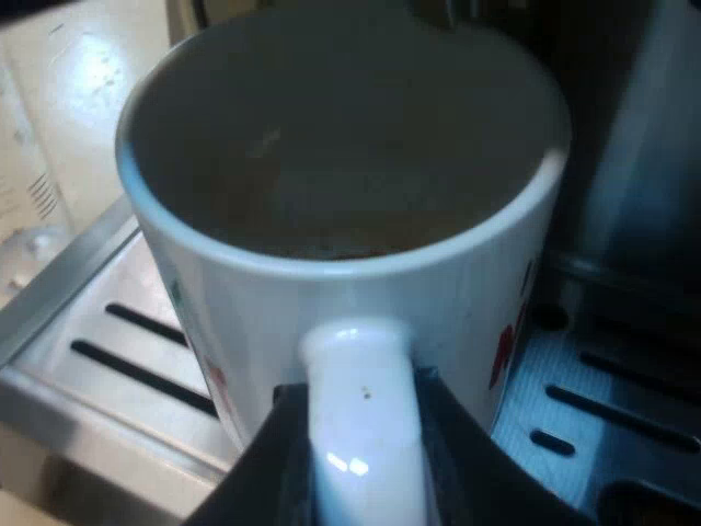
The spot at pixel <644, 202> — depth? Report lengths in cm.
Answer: 19.5 cm.
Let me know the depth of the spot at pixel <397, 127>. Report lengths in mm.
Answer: 162 mm.
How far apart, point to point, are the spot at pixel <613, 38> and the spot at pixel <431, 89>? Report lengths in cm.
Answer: 4.8 cm.
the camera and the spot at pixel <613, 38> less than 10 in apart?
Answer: Yes.
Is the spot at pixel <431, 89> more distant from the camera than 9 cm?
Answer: Yes.
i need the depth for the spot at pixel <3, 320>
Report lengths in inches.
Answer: 8.4 in.
